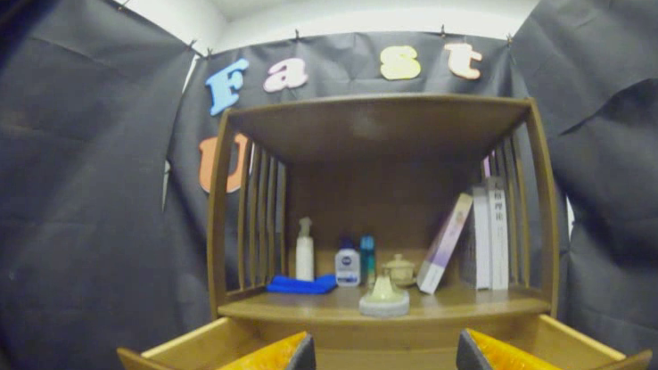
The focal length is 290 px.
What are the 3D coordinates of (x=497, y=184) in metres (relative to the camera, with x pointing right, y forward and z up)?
(0.331, 0.500, 0.011)

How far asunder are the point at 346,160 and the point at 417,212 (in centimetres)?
24.0

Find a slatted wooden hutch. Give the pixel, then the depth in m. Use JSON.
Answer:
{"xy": [382, 120], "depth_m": 0.510}

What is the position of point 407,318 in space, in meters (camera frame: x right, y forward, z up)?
(0.102, 0.341, -0.209)

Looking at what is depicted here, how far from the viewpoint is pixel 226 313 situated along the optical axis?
0.390m

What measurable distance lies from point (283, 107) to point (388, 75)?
37.60 inches

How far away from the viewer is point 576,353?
0.171m

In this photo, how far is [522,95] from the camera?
107.6 centimetres

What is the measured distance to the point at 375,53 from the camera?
1299mm

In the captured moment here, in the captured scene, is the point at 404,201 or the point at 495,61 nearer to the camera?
the point at 404,201

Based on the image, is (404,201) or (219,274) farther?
(404,201)

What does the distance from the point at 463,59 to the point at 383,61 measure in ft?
1.305

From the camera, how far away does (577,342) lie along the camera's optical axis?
17.7 cm

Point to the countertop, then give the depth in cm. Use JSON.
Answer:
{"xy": [471, 306], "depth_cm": 36.2}

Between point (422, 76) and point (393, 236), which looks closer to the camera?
point (393, 236)

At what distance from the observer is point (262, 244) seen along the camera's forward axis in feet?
2.036

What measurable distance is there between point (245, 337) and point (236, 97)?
1.242 metres

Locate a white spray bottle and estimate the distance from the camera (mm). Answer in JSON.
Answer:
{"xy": [304, 250], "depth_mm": 692}

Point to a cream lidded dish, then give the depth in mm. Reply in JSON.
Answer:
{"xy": [398, 272], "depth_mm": 606}

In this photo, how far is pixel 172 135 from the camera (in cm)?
122.0

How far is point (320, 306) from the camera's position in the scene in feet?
1.442
